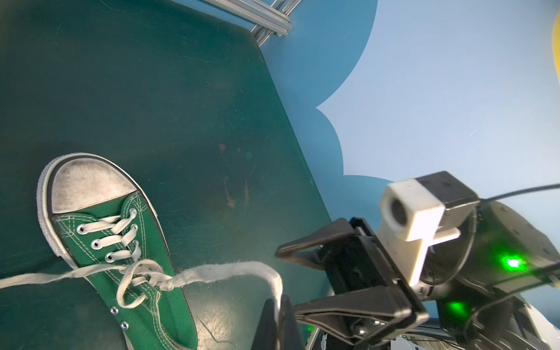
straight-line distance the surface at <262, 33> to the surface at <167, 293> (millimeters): 615
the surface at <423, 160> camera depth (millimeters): 487
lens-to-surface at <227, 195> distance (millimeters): 363
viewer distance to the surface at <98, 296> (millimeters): 210
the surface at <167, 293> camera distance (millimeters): 230
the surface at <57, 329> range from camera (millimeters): 185
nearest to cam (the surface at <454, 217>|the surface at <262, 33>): surface at <454, 217>
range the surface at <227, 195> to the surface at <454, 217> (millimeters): 313
